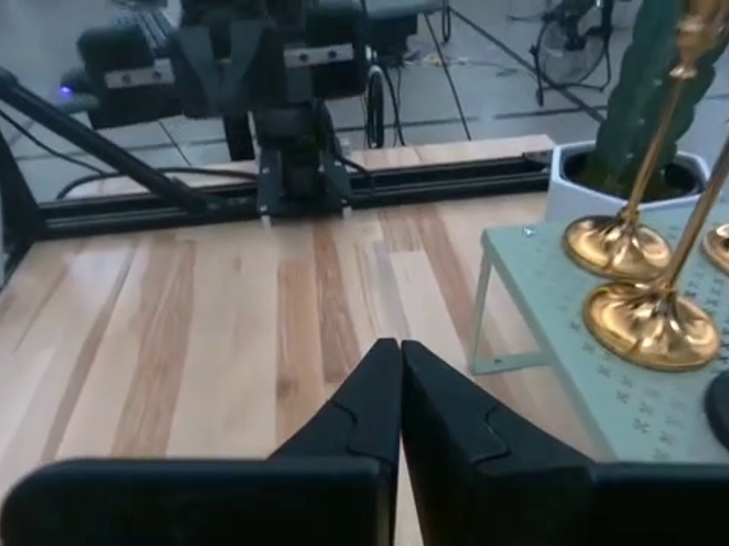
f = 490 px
Along the viewing direction, how far away is pixel (x=76, y=376) (inches)? No need to be exact. 18 inches
Of pixel (x=310, y=40) and pixel (x=438, y=194), which lies nearer to the camera? Pixel (x=310, y=40)
What's the camera's distance to pixel (x=713, y=28) (inches)? No need to be exact. 9 inches
camera to pixel (x=638, y=247) distance pls
Use inches. No need to be exact. 12 inches
